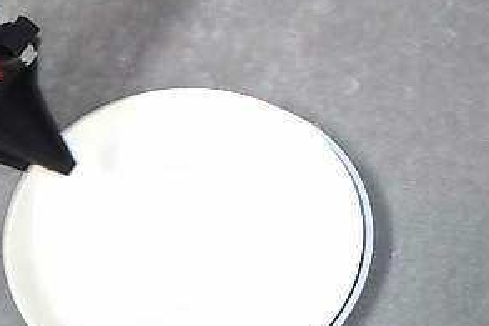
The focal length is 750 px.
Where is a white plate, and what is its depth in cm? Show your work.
Position in the image: (187, 245)
Edge pixels: (2, 245), (373, 245)
Apparent size = 373 - 2 = 371 px
True size: about 21.5 cm
Depth = focal length * true size / apparent size = 750 * 21.5 / 371 = 43.5 cm
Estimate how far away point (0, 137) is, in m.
0.419
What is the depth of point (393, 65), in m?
0.494
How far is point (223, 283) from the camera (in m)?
0.434
